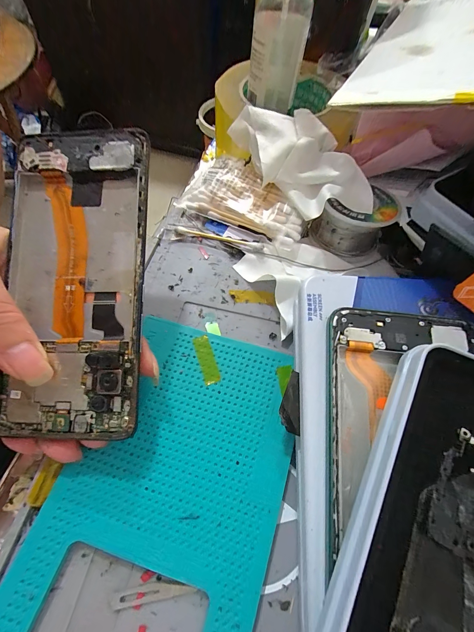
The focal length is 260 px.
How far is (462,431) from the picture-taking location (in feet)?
0.328

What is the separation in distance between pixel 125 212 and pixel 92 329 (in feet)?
0.213

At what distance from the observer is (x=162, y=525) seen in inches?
4.38

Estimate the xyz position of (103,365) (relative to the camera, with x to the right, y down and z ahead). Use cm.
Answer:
(-6.5, 2.5, 12.0)

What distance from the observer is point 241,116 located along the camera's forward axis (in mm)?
214

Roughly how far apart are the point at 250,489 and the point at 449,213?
20.0 cm

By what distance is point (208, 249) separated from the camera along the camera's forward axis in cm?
20.7

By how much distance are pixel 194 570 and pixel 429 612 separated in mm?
90

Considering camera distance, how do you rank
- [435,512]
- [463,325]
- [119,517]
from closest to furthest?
[435,512], [119,517], [463,325]

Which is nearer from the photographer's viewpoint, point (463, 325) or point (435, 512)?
point (435, 512)

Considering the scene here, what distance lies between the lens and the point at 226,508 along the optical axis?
11.6 cm

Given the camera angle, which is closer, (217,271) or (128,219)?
(128,219)

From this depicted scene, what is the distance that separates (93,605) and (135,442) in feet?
0.231

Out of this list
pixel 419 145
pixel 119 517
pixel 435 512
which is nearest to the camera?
pixel 435 512

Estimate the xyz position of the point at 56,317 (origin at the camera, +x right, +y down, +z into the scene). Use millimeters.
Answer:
(-94, 2, 132)

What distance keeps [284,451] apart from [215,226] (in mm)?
171

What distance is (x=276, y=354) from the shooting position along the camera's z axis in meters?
0.159

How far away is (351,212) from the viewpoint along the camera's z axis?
18.4cm

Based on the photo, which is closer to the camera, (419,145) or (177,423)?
(177,423)

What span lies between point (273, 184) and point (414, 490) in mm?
202

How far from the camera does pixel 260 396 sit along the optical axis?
146mm

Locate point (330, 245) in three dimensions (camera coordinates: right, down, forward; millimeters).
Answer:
(69, -50, 202)

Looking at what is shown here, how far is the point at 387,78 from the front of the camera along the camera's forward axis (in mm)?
184
